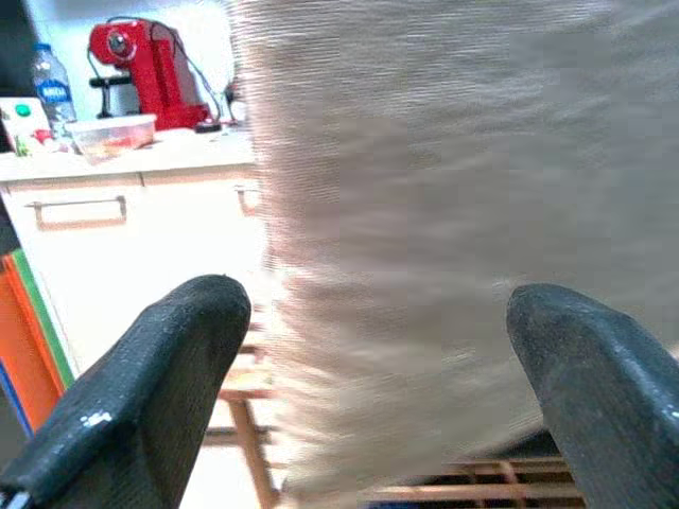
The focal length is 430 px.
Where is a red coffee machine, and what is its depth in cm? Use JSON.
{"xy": [142, 47], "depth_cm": 95.2}
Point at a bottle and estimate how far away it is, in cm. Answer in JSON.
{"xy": [50, 80], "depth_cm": 87.6}
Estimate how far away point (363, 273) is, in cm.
20.9
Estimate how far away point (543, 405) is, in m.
0.09
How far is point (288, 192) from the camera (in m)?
0.19
